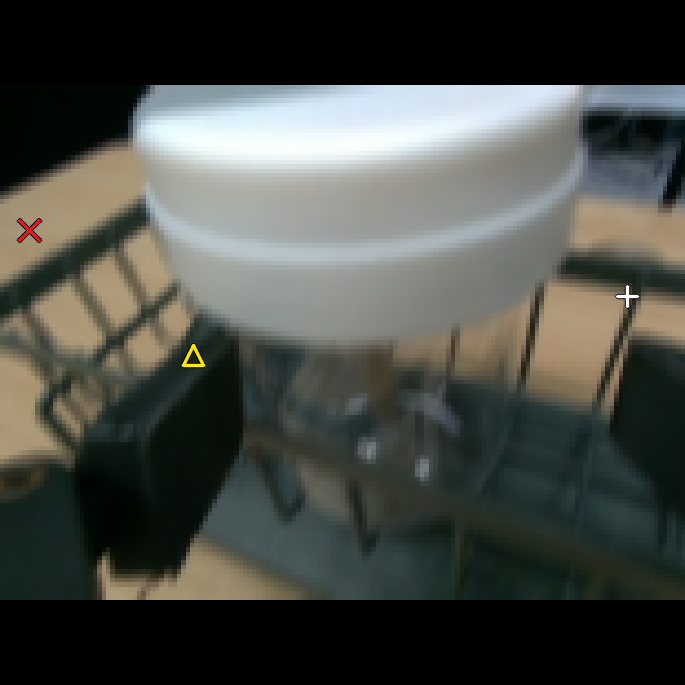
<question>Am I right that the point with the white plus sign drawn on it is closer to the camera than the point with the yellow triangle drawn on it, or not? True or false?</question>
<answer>false</answer>
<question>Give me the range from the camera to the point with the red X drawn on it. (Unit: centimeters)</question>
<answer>approximately 42.0 centimetres</answer>
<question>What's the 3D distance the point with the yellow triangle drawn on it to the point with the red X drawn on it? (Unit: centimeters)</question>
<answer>approximately 42.3 centimetres</answer>
